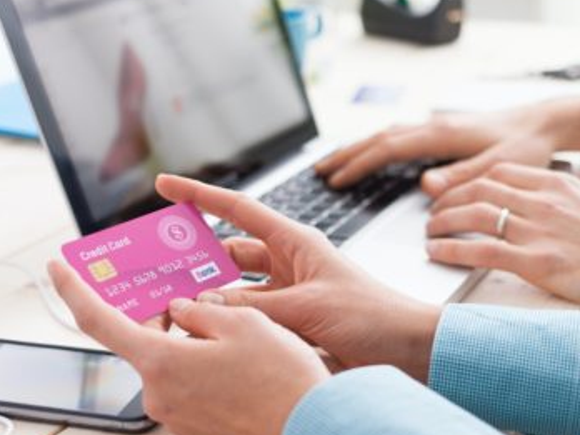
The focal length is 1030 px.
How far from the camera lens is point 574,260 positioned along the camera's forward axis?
0.87 metres

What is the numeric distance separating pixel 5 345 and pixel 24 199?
1.15 feet

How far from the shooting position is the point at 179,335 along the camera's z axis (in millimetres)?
704

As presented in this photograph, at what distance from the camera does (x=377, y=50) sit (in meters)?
1.63

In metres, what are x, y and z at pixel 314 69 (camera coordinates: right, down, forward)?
(0.04, -0.21, 1.50)

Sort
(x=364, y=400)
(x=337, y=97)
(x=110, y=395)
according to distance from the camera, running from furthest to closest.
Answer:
1. (x=337, y=97)
2. (x=110, y=395)
3. (x=364, y=400)

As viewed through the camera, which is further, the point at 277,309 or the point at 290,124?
the point at 290,124

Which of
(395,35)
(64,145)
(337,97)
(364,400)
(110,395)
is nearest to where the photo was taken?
(364,400)

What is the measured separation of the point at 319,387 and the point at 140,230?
22cm

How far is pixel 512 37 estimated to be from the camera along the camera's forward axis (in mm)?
1653

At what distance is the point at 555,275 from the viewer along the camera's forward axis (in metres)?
0.86

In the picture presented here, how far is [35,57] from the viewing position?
2.94 ft

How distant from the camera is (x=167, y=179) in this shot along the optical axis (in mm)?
779

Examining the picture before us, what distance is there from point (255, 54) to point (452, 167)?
0.26 meters

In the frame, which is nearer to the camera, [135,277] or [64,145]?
[135,277]

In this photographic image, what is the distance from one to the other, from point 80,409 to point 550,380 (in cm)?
32

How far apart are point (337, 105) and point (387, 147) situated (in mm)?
302

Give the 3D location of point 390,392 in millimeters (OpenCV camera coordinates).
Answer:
(61, 105, 618)

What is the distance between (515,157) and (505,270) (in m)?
0.23

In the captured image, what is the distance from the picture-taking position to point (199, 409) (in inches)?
25.4

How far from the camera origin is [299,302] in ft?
2.40

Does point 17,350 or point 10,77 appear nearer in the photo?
point 17,350

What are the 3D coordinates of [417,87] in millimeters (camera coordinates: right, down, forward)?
(176, -180, 1424)
